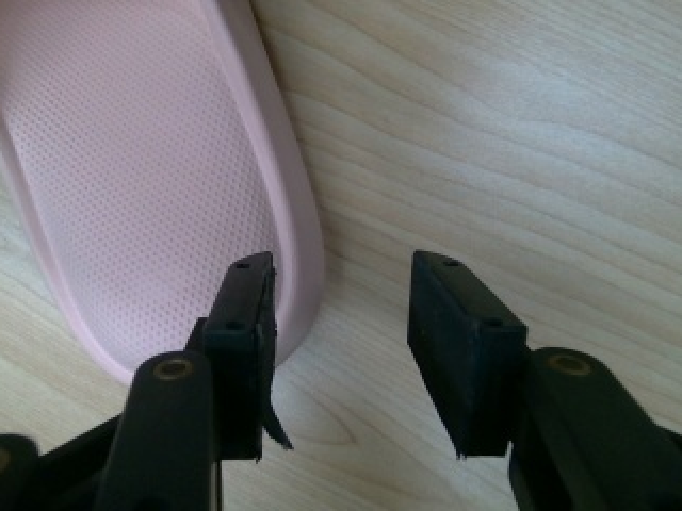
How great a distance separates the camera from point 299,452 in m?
0.161

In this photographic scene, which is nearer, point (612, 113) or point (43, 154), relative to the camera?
point (43, 154)

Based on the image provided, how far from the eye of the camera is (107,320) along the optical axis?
0.130m

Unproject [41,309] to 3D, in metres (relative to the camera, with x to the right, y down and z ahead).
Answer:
(-0.111, 0.020, 0.162)

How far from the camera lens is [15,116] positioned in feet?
0.432

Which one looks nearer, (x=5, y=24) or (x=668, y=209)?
(x=5, y=24)

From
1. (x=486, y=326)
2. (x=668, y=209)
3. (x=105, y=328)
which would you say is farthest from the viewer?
(x=668, y=209)

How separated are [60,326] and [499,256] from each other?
0.519 ft

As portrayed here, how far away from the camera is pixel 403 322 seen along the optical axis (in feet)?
0.525

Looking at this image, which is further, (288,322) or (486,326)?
(288,322)

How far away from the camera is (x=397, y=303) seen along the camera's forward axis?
160 millimetres

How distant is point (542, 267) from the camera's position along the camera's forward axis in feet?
0.522

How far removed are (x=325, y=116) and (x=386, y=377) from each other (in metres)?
0.093

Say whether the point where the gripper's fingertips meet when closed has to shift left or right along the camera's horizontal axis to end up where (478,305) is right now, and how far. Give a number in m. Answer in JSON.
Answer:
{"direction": "right", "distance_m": 0.023}

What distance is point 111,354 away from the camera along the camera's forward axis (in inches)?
5.21

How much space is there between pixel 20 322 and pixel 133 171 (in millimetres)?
83

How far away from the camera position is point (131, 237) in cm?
13.0

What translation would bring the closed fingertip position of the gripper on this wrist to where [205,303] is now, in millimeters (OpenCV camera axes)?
(-38, 7, 15)

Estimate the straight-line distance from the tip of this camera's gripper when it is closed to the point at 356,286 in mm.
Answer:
48

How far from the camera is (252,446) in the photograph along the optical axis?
76 mm

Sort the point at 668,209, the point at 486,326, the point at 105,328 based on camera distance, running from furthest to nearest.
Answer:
1. the point at 668,209
2. the point at 105,328
3. the point at 486,326

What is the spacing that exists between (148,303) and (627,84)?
0.167 m

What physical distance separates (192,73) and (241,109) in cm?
1.8

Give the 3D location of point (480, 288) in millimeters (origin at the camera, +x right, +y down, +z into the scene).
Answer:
(25, 6, 86)

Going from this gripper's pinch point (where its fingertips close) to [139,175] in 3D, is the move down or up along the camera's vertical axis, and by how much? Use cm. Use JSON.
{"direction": "up", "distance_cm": 3.0}

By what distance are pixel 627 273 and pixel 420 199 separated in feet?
0.234

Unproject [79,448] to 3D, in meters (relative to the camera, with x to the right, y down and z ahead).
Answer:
(-0.036, 0.027, 0.061)
